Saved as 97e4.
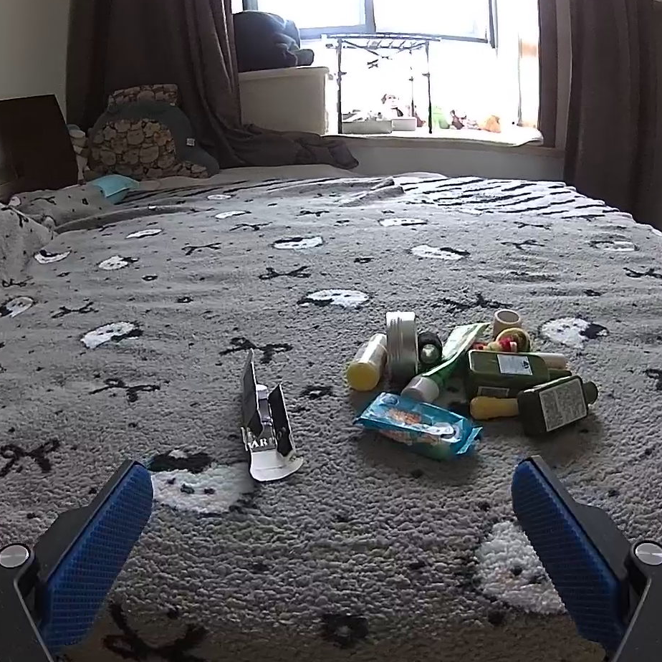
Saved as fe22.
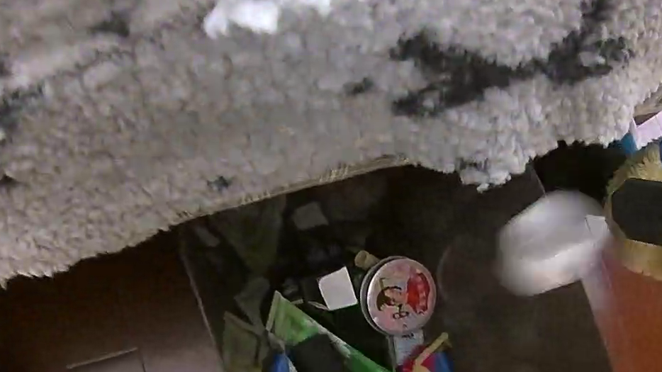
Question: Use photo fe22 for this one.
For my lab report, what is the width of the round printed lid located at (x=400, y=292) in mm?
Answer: 66 mm

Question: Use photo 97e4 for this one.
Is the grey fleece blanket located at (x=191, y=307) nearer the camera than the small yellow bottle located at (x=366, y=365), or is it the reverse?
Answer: The small yellow bottle

